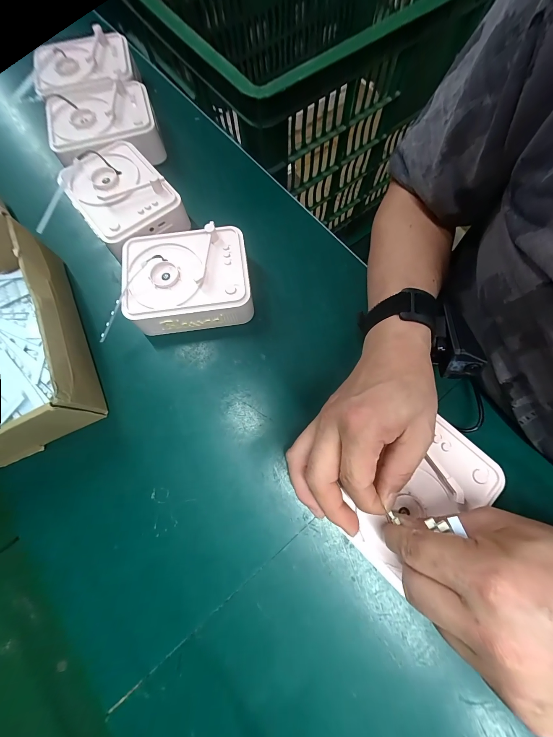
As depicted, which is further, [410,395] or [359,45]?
[359,45]

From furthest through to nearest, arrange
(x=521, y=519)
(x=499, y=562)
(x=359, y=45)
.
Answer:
(x=359, y=45) > (x=521, y=519) > (x=499, y=562)

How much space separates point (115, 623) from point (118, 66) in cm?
63.1

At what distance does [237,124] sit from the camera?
14.15 inches

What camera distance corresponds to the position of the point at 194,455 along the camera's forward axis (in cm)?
26.7

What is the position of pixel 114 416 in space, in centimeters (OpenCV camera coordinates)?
(-16.3, 4.8, 27.5)

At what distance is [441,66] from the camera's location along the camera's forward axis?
0.429m

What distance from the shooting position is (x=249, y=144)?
39.3 centimetres

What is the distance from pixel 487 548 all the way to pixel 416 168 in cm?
29.5

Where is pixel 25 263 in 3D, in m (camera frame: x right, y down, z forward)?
(-0.232, -0.097, 0.254)

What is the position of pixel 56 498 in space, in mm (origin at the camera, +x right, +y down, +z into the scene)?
(-207, 123, 258)

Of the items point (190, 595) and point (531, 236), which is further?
point (190, 595)

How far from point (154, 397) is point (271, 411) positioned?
0.122 metres

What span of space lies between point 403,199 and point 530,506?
31.1 cm

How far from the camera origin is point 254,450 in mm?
268

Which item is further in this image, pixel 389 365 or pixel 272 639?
pixel 272 639

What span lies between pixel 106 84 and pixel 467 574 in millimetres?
590

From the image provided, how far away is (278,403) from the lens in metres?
0.277

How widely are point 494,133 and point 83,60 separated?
49.9 centimetres

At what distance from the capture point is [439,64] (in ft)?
1.388

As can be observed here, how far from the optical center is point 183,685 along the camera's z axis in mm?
216

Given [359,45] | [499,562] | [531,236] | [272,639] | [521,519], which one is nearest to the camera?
[499,562]

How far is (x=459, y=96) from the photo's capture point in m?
0.197
